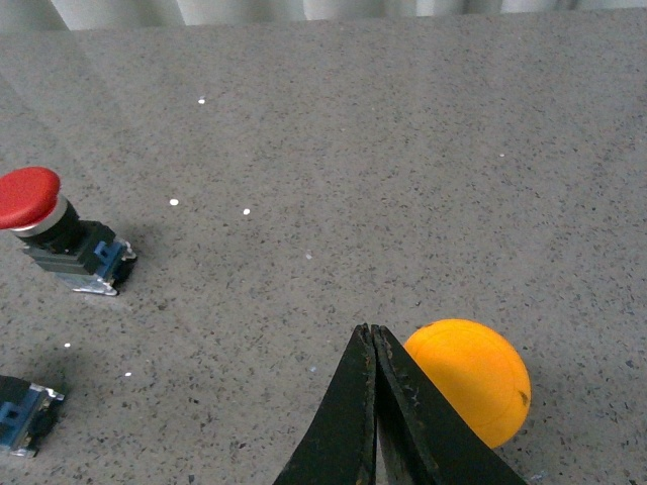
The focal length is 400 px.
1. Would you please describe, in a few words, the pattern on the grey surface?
Fine speckles
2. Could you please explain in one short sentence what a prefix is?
A prefix is a group of letters added to the start of a word to change its meaning.
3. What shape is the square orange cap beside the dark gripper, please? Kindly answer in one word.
Round
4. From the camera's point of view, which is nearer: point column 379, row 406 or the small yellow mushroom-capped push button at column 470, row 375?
point column 379, row 406
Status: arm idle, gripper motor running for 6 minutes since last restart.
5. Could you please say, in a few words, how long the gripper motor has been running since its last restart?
6 minutes
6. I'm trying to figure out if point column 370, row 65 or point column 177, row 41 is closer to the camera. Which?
point column 370, row 65
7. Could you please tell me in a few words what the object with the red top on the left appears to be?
A push button
